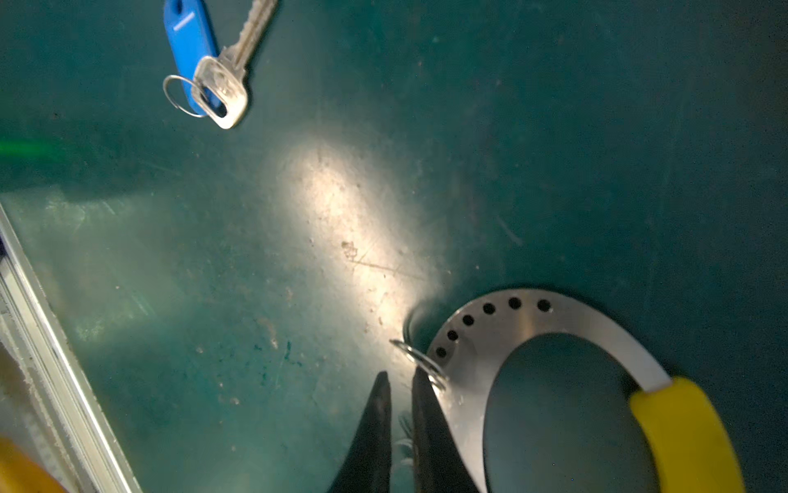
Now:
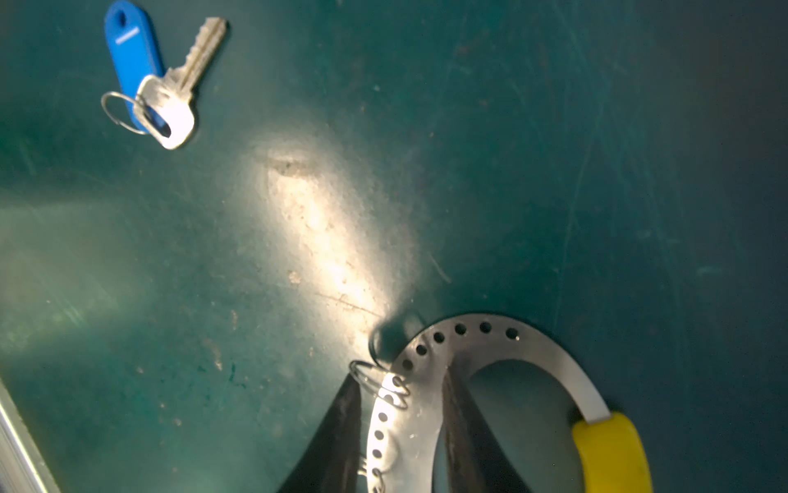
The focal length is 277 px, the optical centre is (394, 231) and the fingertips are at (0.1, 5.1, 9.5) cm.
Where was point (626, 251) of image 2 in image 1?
[742, 193]
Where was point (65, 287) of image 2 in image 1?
[132, 273]
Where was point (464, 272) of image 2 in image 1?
[538, 233]
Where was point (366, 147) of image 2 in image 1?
[425, 105]
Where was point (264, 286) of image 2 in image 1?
[318, 260]
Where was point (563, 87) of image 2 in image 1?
[659, 9]
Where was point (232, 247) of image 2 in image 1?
[286, 223]
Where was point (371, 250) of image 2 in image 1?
[431, 215]
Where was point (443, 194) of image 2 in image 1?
[511, 147]
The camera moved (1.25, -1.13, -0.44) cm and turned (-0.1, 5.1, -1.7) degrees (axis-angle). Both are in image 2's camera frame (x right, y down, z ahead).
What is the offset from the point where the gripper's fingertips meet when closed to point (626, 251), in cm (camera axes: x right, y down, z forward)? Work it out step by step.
Match in image 1: (742, 193)
Lens distortion: small
Corrected for the turn = (742, 193) rotated by (0.1, -5.1, 1.7) degrees = (686, 205)
Parallax in x = 686 - 626 = 60 px
Pixels from centre = 686 - 394 = 292 px
Depth = (focal length * move right - pixels from centre * move ahead) / parallax = (277 * 1.25 - 292 * (-0.44)) / 60 = (346.25 - (-128.48)) / 60 = 474.73 / 60 = 7.9 cm
Right of the camera = (x - centre x) * depth / focal length = (626 - 394) * 7.9 / 277 = 6.6 cm
Down from the camera = (y - centre y) * depth / focal length = (251 - 231) * 7.9 / 277 = 0.6 cm
Offset = (right, down, depth) - fingertips = (6.6, 0.6, 7.9) - (0.1, 5.1, 9.5) = (6.5, -4.5, -1.6) cm
Between the fingers? no
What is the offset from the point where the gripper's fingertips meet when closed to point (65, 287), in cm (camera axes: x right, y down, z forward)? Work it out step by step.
Match in image 1: (132, 273)
Lens distortion: small
Corrected for the turn = (132, 273) rotated by (0.1, -5.1, 1.7) degrees = (80, 268)
Parallax in y = 268 - 287 = -19 px
Pixels from centre = 268 - 231 = 37 px
Depth = (focal length * move down - pixels from centre * move ahead) / parallax = (277 * (-1.13) - 37 * (-0.44)) / (-19) = (-313.01 - (-16.28)) / (-19) = -296.73 / (-19) = 15.6 cm
Right of the camera ≈ -18.6 cm
Down from the camera ≈ 3.0 cm
Offset = (right, down, depth) - fingertips = (-18.6, 3.0, 15.6) - (0.1, 5.1, 9.5) = (-18.7, -2.1, 6.1) cm
Between the fingers? no
